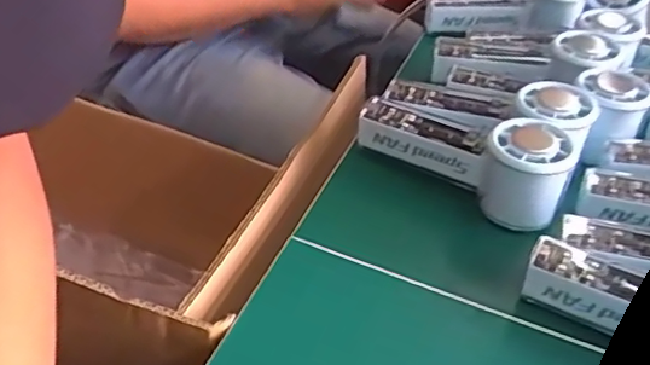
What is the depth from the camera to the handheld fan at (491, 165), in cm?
48.3
